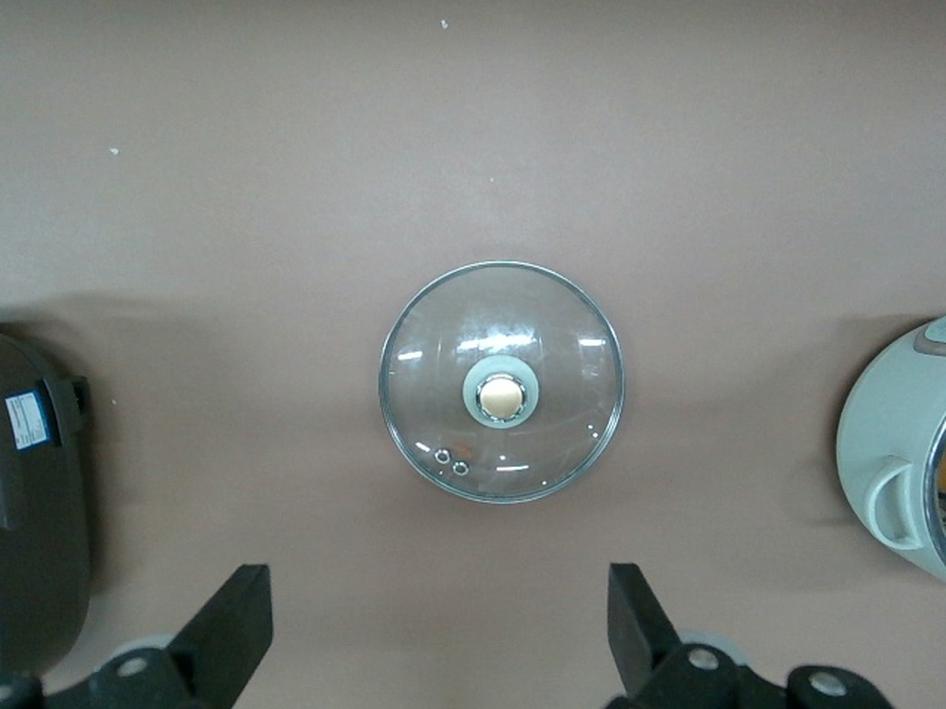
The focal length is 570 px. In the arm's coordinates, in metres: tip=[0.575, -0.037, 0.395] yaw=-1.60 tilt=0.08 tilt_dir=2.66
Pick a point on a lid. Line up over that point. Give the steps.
Lid: at (500, 383)
Where the gripper would land: (481, 361)
Error right in the picture: about 0.019 m
Error up in the picture: about -0.019 m
Picture right, in the arm's axes = (cos(yaw), sin(yaw)) = (cos(-1.60), sin(-1.60)) = (-0.029, -1.000)
Picture up, in the arm's axes = (-sin(yaw), cos(yaw)) = (1.000, -0.029)
Move = error right * picture right + error up * picture up = 0.019 * (-0.029, -1.000) + (-0.019) * (1.000, -0.029) = (-0.020, -0.018) m
New position = tip + move = (0.575, -0.037) + (-0.020, -0.018) = (0.555, -0.055) m
Length of the move = sqrt((-0.020)^2 + (-0.018)^2) = 0.027 m
Lined up before the move (within 0.02 m)? 0.027 >= 0.02, so no
